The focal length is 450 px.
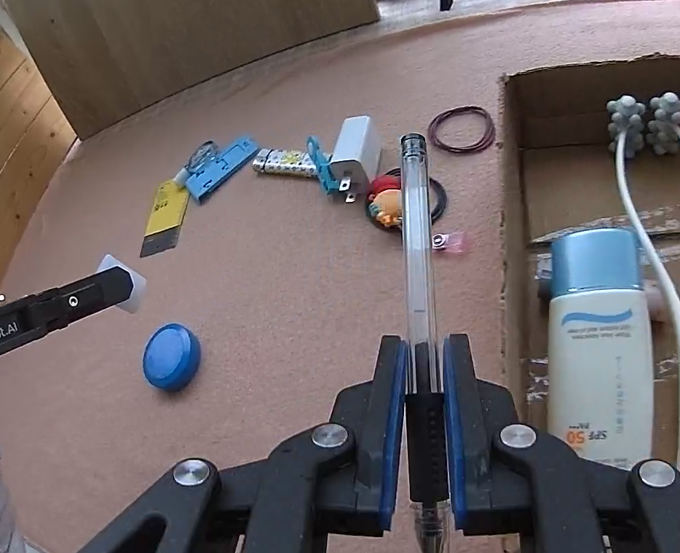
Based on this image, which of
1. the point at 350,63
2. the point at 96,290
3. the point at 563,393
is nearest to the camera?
the point at 563,393

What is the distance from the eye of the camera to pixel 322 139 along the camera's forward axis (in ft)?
1.241

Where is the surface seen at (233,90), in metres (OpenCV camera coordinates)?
(-0.136, -0.219, 0.501)

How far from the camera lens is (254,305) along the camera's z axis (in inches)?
12.42

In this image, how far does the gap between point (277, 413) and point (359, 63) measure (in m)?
0.344

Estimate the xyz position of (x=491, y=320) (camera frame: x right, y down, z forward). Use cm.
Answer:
(8.3, 2.6, 23.7)

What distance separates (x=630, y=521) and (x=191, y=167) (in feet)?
1.442

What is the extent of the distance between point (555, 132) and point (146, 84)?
57.1 cm

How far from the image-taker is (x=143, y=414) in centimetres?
31.0

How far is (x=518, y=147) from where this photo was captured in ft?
0.850

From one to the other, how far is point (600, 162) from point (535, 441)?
238mm

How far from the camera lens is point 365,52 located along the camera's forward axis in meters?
0.430

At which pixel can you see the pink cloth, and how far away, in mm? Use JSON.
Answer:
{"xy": [290, 280], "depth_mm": 312}

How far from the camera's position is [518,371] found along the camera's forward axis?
181 millimetres

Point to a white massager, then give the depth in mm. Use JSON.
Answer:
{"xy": [647, 112], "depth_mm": 218}

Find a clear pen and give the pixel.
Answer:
(418, 252)

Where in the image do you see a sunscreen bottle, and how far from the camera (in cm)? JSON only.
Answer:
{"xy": [600, 339], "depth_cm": 16.2}

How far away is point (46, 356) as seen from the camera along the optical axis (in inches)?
15.94

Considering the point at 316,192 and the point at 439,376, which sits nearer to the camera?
the point at 439,376

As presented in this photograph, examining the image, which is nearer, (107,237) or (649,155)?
(649,155)

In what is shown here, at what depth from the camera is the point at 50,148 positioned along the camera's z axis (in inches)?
25.84
